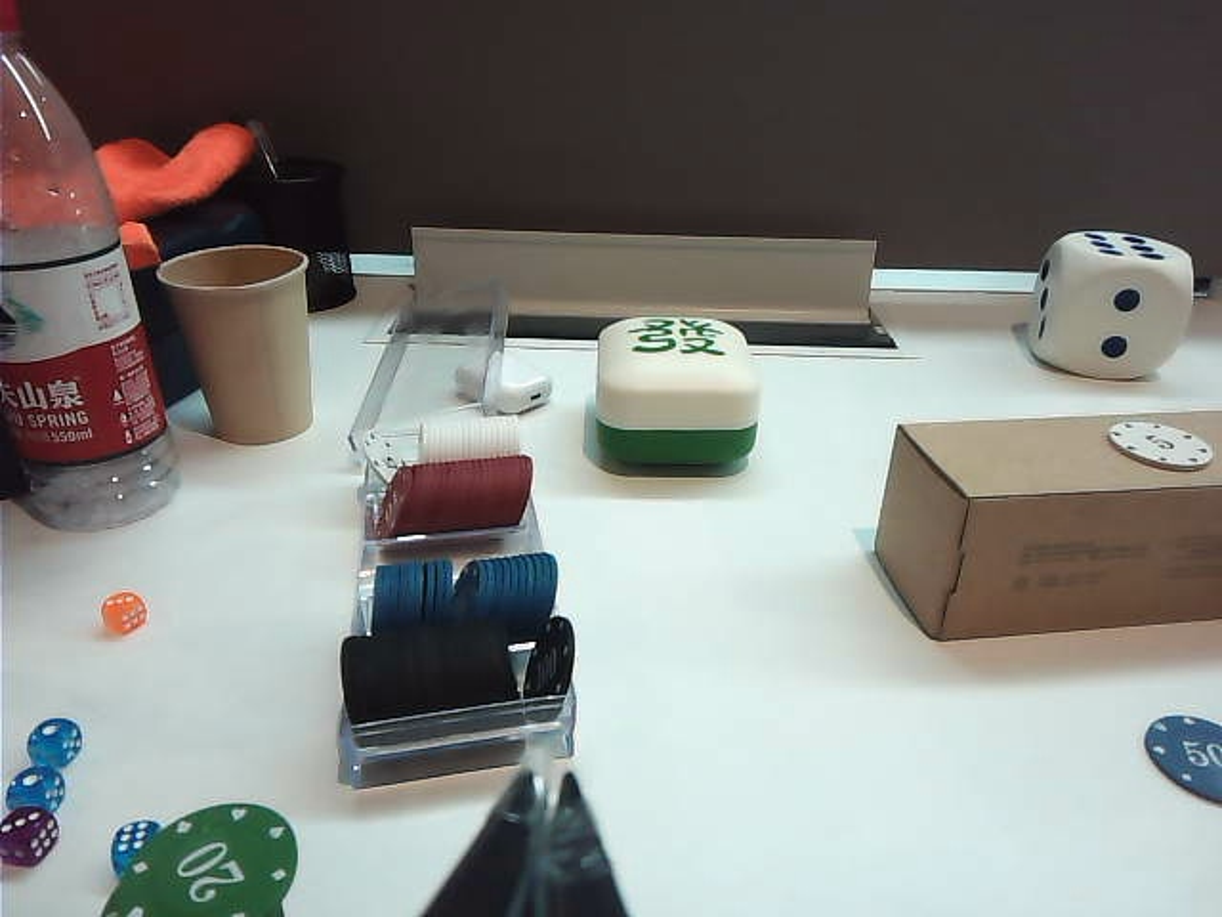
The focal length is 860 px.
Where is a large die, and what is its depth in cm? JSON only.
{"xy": [1114, 291], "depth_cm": 56.6}
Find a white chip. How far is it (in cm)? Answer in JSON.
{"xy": [1156, 444], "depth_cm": 35.8}
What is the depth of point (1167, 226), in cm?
72.0
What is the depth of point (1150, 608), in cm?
36.0
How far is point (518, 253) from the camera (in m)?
0.698
